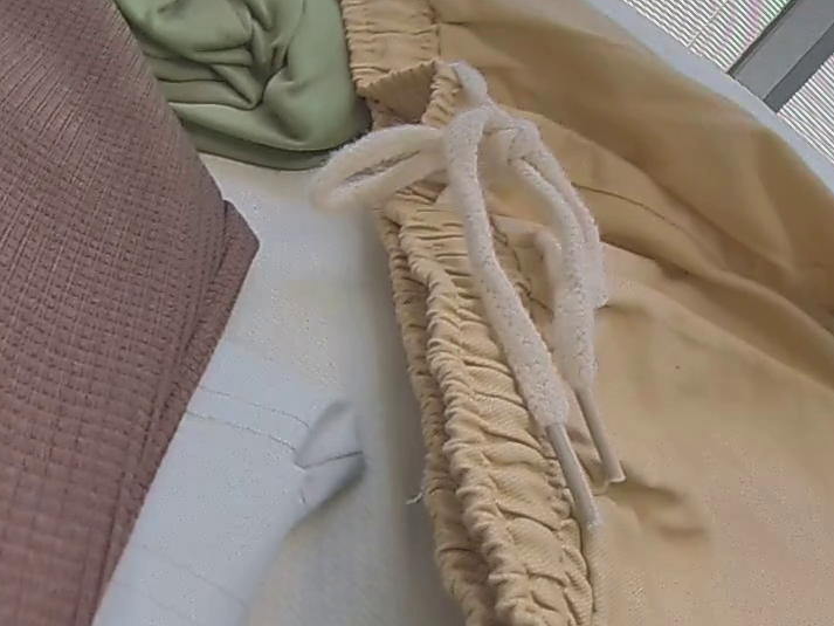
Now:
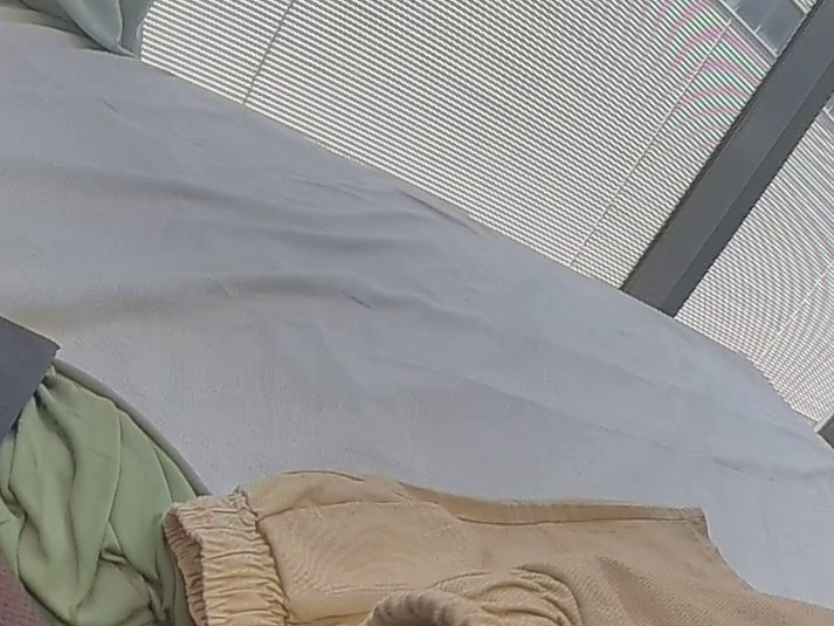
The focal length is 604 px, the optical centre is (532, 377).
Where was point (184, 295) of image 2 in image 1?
out of view
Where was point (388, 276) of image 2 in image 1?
out of view
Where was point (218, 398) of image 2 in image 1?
out of view
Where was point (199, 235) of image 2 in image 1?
out of view
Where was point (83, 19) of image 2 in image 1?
out of view
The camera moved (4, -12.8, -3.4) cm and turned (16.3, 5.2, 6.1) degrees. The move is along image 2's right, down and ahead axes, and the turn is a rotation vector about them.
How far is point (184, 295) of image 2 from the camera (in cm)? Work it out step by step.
Match in image 1: out of view, so can't triangulate
Depth ≈ 38.2 cm
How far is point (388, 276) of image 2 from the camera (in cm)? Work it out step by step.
Match in image 1: out of view, so can't triangulate
Depth ≈ 64.7 cm
